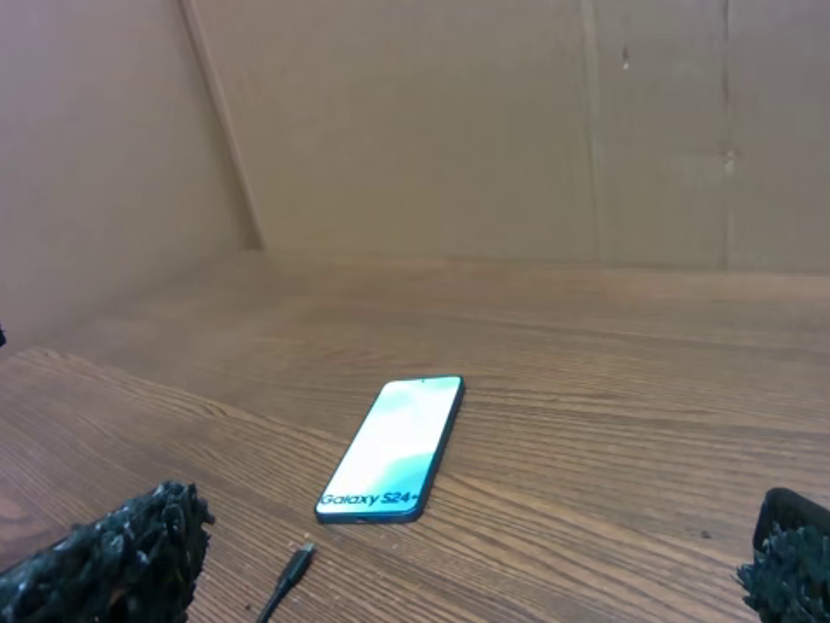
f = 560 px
how far ahead along the gripper direction is the phone
(in centimeters) Roughly is fine. Tell me briefly.
22 centimeters ahead.
Side of the phone with respect to the end effector: left or right? Tell me briefly.
My answer: left.
